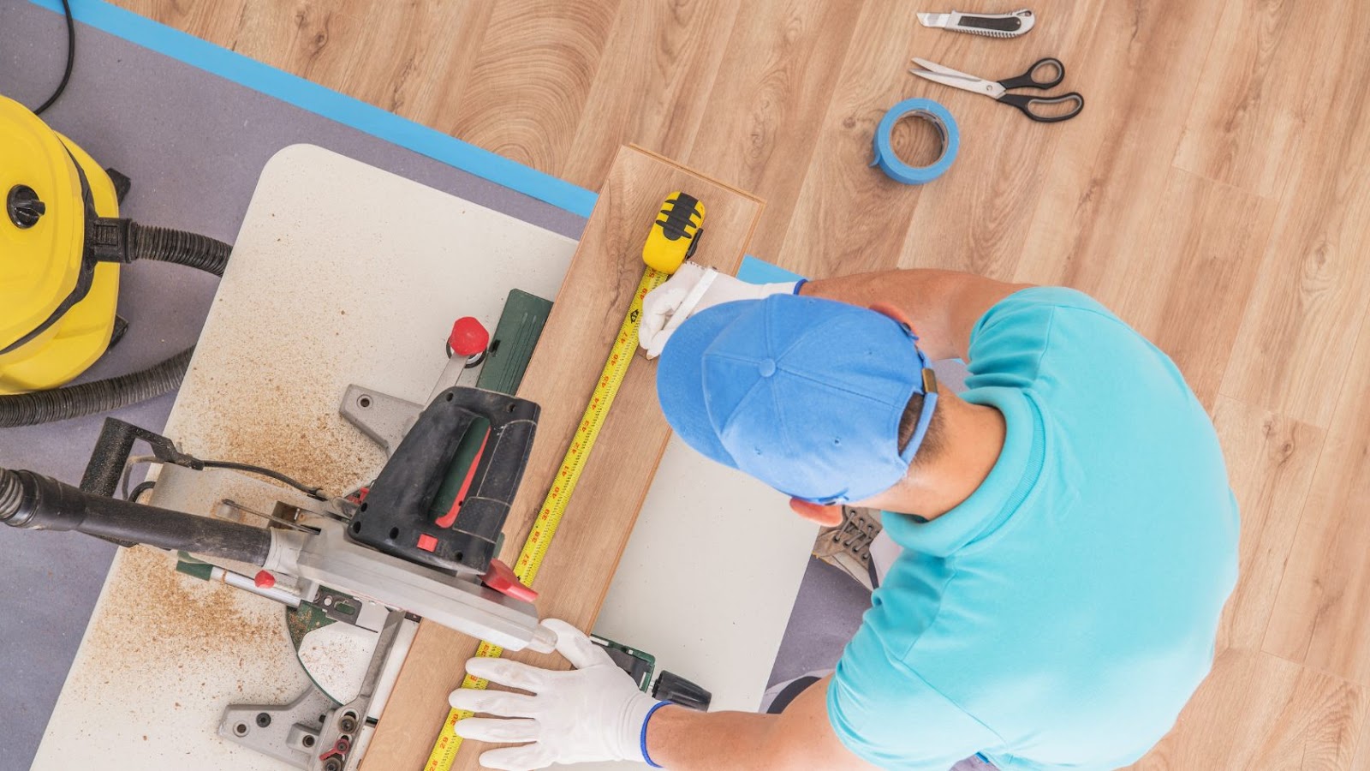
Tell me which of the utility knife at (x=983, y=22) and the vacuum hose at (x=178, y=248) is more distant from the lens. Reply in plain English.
In terms of distance to the camera, between the utility knife at (x=983, y=22) and the vacuum hose at (x=178, y=248) the larger belongs to the utility knife.
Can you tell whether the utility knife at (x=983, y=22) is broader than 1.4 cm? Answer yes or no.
yes
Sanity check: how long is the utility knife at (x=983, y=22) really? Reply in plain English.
The longest side of the utility knife at (x=983, y=22) is approximately 16.5 cm.
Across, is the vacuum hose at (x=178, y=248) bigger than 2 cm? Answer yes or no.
yes
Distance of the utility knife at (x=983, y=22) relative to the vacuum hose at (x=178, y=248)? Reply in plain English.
The straight-line distance between the vacuum hose at (x=178, y=248) and the utility knife at (x=983, y=22) is 111.5 cm.
